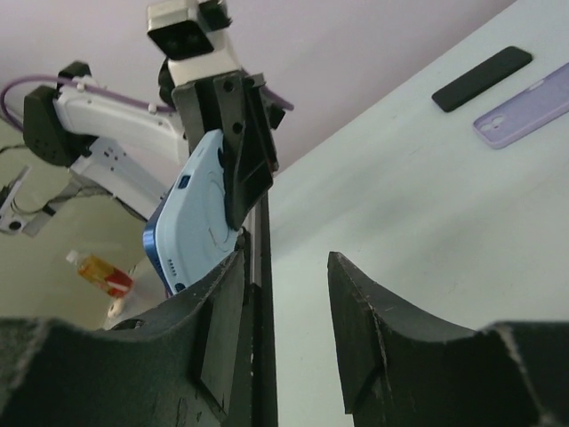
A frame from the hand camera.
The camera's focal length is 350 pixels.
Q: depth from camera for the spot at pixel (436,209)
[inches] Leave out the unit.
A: 18.3
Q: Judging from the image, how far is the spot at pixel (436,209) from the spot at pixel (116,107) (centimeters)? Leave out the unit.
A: 43.2
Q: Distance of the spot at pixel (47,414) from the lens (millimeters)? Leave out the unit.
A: 34
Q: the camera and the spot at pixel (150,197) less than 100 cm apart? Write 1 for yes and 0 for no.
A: 1
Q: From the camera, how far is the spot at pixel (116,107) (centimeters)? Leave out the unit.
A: 42.6
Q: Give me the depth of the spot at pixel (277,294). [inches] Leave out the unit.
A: 22.4
